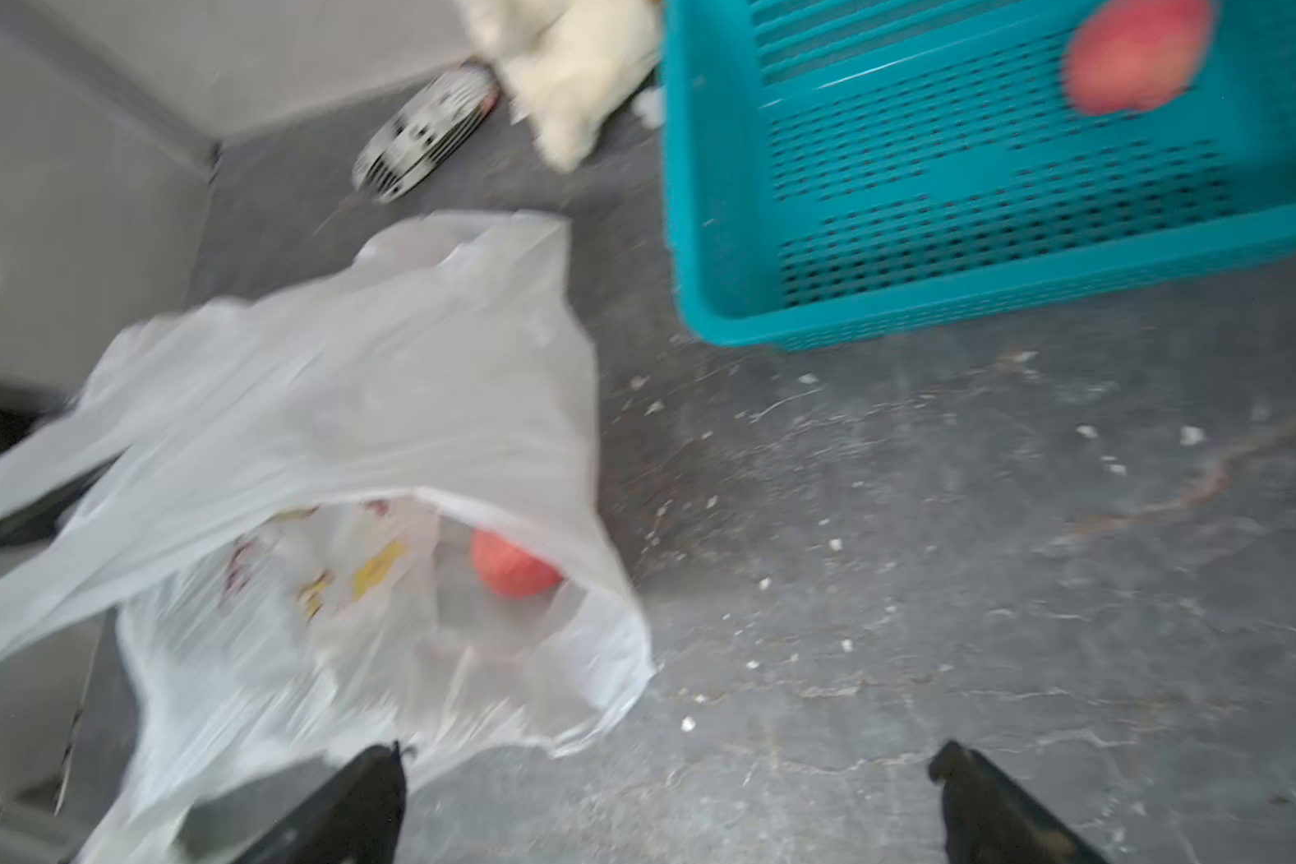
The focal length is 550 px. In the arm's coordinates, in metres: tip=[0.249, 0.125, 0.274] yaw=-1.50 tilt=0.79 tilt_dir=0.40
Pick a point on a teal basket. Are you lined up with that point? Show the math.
Teal basket: at (896, 186)
Where the gripper would land if lowered straight down: (818, 666)
Gap right in the picture ≈ 0.073 m
Gap up in the picture ≈ 0.297 m
Picture right, in the arm's axes = (cos(yaw), sin(yaw)) = (cos(-1.50), sin(-1.50)) = (0.071, -0.997)
Picture up, in the arm's axes = (-sin(yaw), cos(yaw)) = (0.997, 0.071)
Move = gap right * picture right + gap up * picture up = 0.073 * (0.071, -0.997) + 0.297 * (0.997, 0.071) = (0.301, -0.052) m
Target = tip + move = (0.249, 0.125) + (0.301, -0.052) = (0.550, 0.073) m
Distance to move = sqrt(0.301^2 + (-0.052)^2) = 0.305 m
Lined up (within 0.02 m)? 0.305 >= 0.02, so no
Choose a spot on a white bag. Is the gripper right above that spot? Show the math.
White bag: at (364, 416)
Where the gripper would land if lowered straight down: (818, 666)
Gap right in the picture ≈ -0.159 m
Gap up in the picture ≈ 0.100 m
Picture right, in the arm's axes = (cos(yaw), sin(yaw)) = (cos(-1.50), sin(-1.50)) = (0.071, -0.997)
Picture up, in the arm's axes = (-sin(yaw), cos(yaw)) = (0.997, 0.071)
Move = gap right * picture right + gap up * picture up = -0.159 * (0.071, -0.997) + 0.100 * (0.997, 0.071) = (0.088, 0.166) m
Target = tip + move = (0.249, 0.125) + (0.088, 0.166) = (0.337, 0.291) m
Distance to move = sqrt(0.088^2 + 0.166^2) = 0.188 m
Lined up (within 0.02 m)? 0.188 >= 0.02, so no
